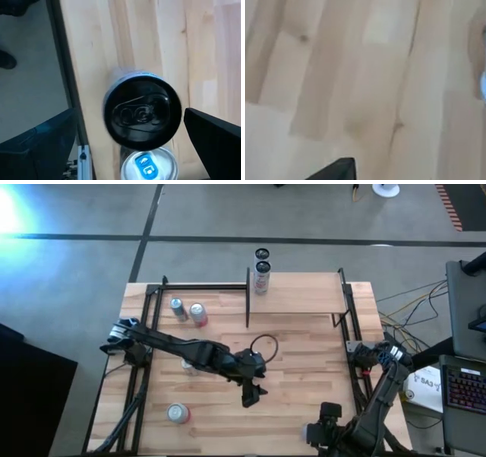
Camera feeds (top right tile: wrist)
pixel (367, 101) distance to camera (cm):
35.7
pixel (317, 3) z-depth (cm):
39.1
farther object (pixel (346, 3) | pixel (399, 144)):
pixel (346, 3)
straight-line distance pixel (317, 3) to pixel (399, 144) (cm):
16.1
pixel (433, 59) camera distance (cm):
39.2
